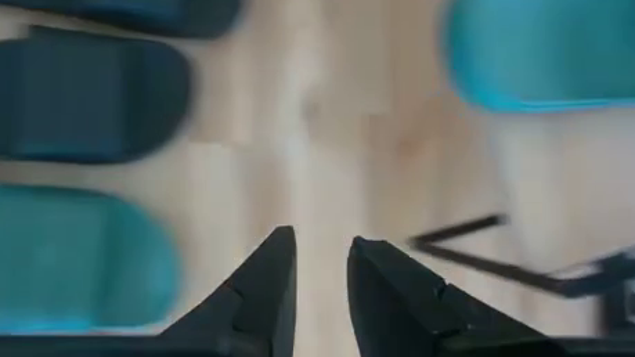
Q1. The point at (x=495, y=51) and the point at (x=508, y=32): distance in mm? Answer in a sentence.
A1. The distance separating the point at (x=495, y=51) and the point at (x=508, y=32) is roughly 13 millimeters.

Q2. Nearer to camera: the point at (x=238, y=57), or the point at (x=508, y=32)? Answer in a sentence.
A2. In this photo, of the point at (x=238, y=57) and the point at (x=508, y=32), the one closer to the camera is the point at (x=508, y=32).

Q3. The point at (x=329, y=119) and the point at (x=238, y=57): distance in mm? Answer in a sentence.
A3. A straight line from the point at (x=329, y=119) to the point at (x=238, y=57) would be 97 millimeters long.

Q4. Camera distance of the point at (x=310, y=280) in mm? Answer in a sentence.
A4. Measured from the camera, the point at (x=310, y=280) is 402 millimeters away.

Q5. Report the depth value at the point at (x=383, y=165). (in mm) Answer in a sentence.
A5. The camera sees the point at (x=383, y=165) at a depth of 419 millimeters.

Q6. Next: the point at (x=329, y=119) or the point at (x=495, y=51), which is closer to the camera? Answer in a sentence.
A6. In the comparison between the point at (x=329, y=119) and the point at (x=495, y=51), the closer to the camera is the point at (x=495, y=51).

